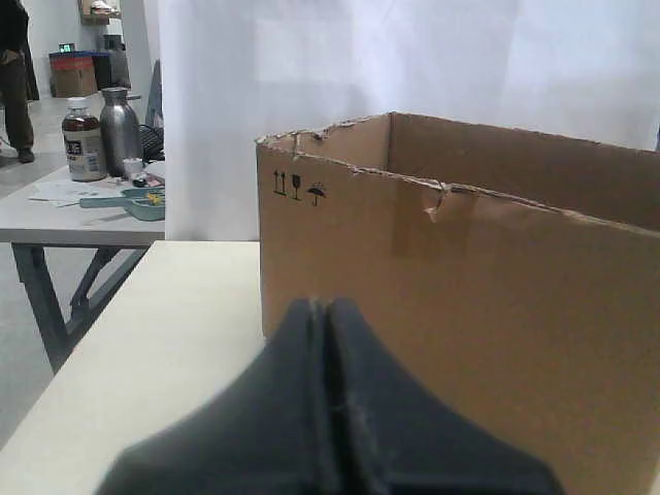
**Question:** Tell me whether the wide torn-rimmed cardboard box at pixel [464, 310] is closer to the camera than the point at [353, 429]. Yes or no?
**Answer:** No

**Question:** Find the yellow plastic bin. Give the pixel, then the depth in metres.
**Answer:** I can't spot any yellow plastic bin.

